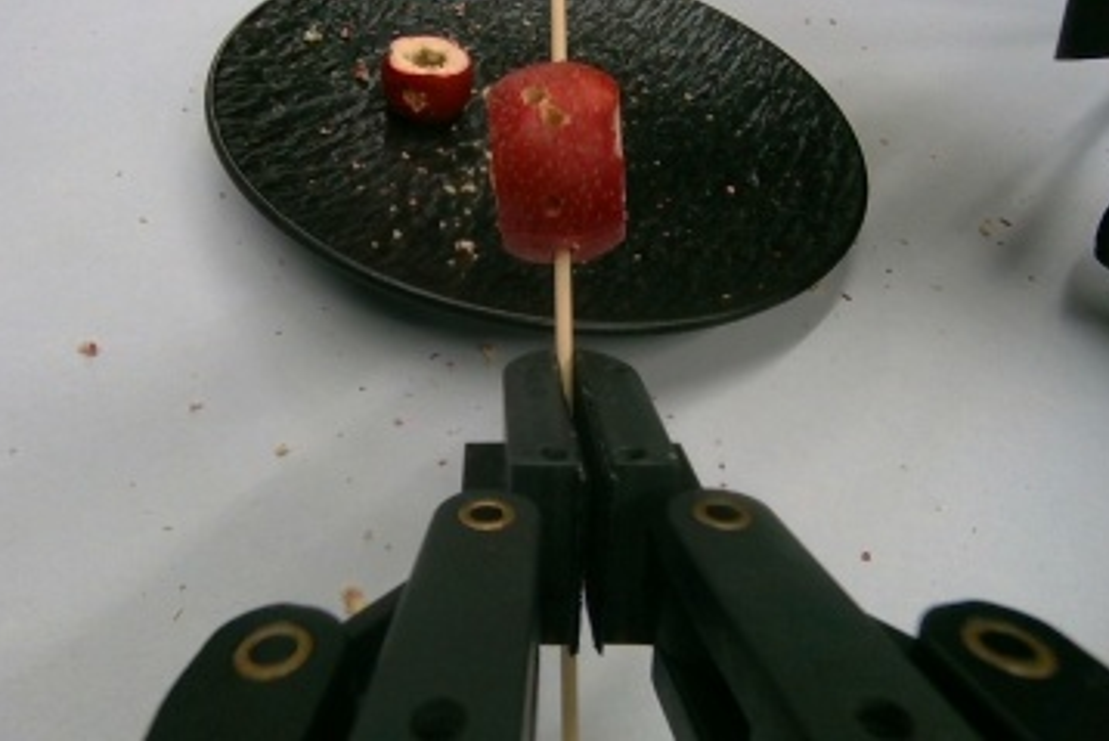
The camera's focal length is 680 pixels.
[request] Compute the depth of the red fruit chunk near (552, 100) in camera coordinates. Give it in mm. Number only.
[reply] 84
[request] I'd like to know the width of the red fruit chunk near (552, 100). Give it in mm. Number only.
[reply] 17
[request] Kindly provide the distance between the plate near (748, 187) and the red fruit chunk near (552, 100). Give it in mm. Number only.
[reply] 151
